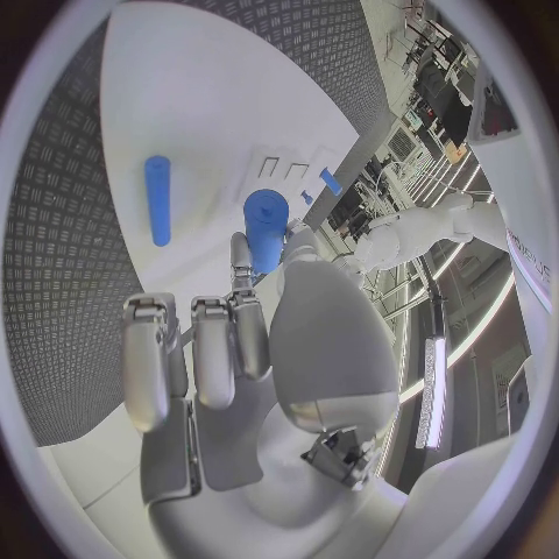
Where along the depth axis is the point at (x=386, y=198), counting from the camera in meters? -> 0.619 m
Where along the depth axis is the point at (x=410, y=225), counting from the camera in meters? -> 0.297 m
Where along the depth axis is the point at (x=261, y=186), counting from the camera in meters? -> 0.148 m
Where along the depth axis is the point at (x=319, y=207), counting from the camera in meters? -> 0.479 m
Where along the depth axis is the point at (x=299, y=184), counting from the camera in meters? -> 0.228 m
